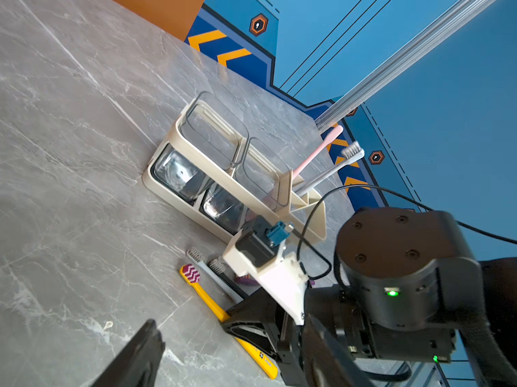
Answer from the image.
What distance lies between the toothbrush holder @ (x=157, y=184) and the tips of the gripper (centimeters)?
22.8 centimeters
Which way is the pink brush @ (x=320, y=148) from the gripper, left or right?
Right
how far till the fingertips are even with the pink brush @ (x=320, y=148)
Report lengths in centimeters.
23.1 centimeters
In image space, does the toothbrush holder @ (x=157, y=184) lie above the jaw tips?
Yes
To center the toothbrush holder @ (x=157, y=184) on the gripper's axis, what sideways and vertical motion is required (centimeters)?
Left by 9.6 centimeters / down by 2.5 centimeters
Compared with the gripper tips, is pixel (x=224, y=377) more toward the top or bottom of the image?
Bottom
